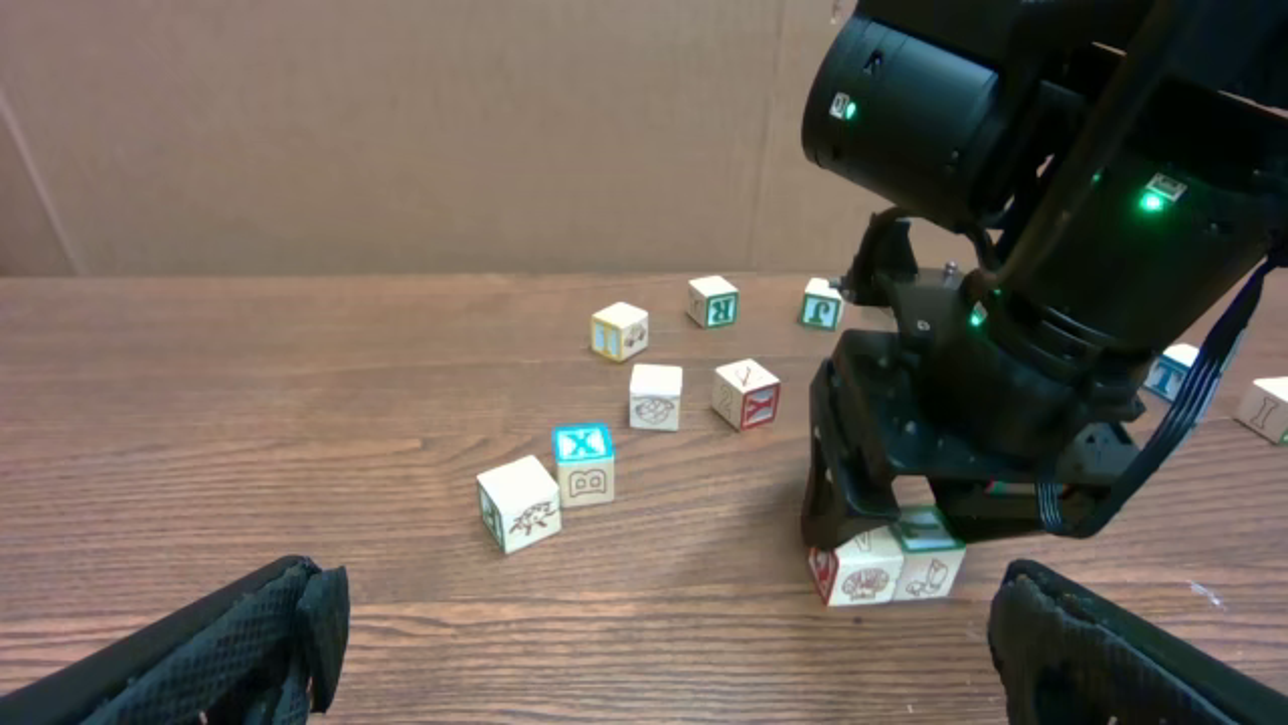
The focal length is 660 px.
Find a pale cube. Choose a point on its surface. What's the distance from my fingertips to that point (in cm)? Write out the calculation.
Where the fingertips would meet: at (638, 596), depth ≈ 9.5 cm
Pale cube: at (584, 442), depth ≈ 34.5 cm
Ahead = object depth − fingertip depth = 34.5 − 9.5 = 25.0 cm
Right of the fingertips ≈ -3.1 cm
Down from the fingertips ≈ 0.7 cm
Total distance = √(ahead² + right² + down²) = √(25.0² + (-3.1)² + 0.7²) = 25.2 cm
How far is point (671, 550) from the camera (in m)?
0.32
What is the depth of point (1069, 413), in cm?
20.3
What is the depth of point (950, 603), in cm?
30.0
